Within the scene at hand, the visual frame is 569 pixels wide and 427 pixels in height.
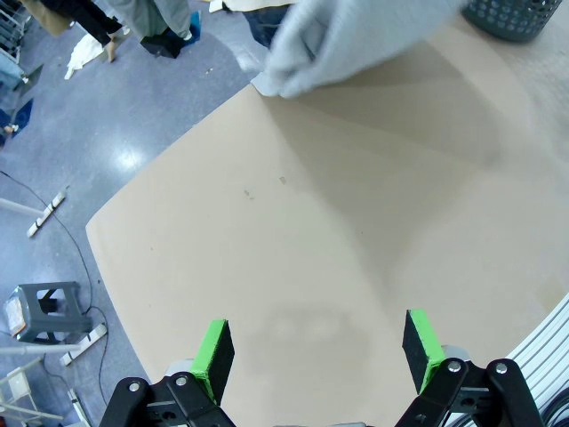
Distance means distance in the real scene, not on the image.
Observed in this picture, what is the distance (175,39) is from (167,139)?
74.1 centimetres

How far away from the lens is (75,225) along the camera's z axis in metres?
1.699

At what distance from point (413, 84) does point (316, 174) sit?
0.707ft

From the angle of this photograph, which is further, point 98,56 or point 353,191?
point 98,56

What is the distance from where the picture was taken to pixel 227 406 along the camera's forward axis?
0.417 meters

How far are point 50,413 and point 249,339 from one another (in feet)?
7.455

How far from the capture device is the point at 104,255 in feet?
1.733

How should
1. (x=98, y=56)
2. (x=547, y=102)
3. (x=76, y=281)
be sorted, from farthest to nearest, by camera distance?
(x=98, y=56), (x=76, y=281), (x=547, y=102)

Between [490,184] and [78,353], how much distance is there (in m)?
2.049

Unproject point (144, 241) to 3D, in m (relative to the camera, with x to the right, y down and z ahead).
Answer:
(-0.235, 0.040, 0.510)

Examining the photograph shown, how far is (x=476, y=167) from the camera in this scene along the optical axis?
399 millimetres

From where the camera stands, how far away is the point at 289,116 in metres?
0.488

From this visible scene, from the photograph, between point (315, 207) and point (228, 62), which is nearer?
point (315, 207)

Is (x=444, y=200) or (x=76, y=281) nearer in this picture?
(x=444, y=200)

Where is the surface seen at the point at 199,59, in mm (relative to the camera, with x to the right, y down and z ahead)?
(-497, -945, 1714)

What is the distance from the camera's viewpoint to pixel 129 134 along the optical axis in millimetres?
1715

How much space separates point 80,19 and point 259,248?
2.257m

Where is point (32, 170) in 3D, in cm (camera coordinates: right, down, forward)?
(-196.6, -37.2, 195.7)

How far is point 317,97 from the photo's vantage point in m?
0.483

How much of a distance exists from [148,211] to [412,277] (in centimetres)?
42.9

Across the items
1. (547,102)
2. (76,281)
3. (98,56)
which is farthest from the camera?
(98,56)

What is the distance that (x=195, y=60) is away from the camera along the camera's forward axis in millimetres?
1720

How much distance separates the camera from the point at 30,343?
126.6cm
